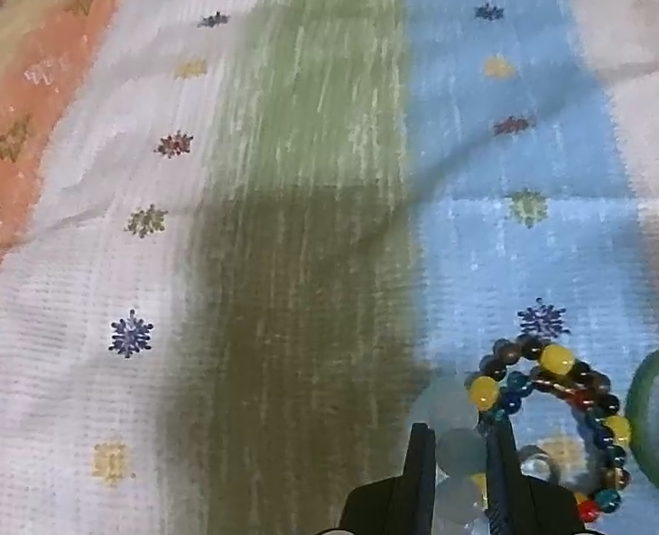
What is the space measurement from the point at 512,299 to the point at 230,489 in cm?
14.5

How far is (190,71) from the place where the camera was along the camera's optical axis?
1.094ft

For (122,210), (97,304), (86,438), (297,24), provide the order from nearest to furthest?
(86,438) → (97,304) → (122,210) → (297,24)

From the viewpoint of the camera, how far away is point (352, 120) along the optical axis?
29.9cm

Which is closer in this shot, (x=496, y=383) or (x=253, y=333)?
(x=496, y=383)

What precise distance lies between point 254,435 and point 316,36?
248mm

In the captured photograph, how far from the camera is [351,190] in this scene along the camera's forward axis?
27.5 cm

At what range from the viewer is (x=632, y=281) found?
23.1 centimetres

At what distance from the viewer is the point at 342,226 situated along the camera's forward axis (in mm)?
264

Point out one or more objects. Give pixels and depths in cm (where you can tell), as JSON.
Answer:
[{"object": "striped cloth", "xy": [313, 117], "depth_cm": 30.2}, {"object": "pale blue bead bracelet", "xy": [455, 469]}, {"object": "multicoloured bead bracelet", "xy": [563, 417]}]

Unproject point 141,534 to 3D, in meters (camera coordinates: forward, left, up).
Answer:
(0.197, 0.081, -0.103)

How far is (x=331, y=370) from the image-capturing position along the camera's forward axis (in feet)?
0.750

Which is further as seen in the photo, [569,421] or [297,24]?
[297,24]

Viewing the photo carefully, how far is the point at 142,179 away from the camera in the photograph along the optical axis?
29.1 centimetres

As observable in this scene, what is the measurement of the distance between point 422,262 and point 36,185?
233mm

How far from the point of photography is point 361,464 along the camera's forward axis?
20.7 cm

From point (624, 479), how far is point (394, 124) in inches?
8.31

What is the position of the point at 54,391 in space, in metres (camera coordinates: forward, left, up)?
(0.233, 0.131, -0.053)
